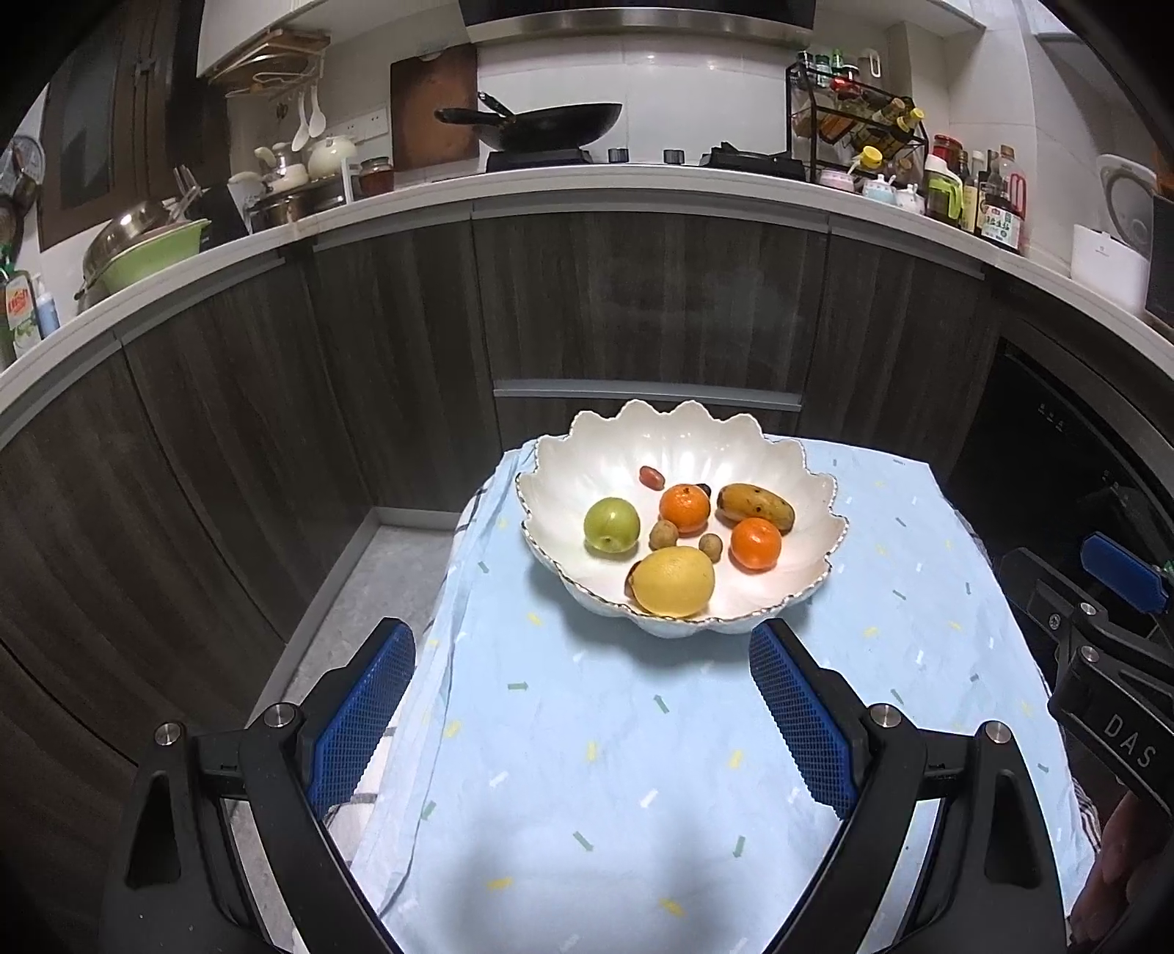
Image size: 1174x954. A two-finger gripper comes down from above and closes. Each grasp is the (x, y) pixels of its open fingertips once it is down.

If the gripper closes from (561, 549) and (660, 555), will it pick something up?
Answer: No

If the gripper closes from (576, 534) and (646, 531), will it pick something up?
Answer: Yes

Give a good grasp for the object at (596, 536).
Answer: [[564, 532], [660, 536]]

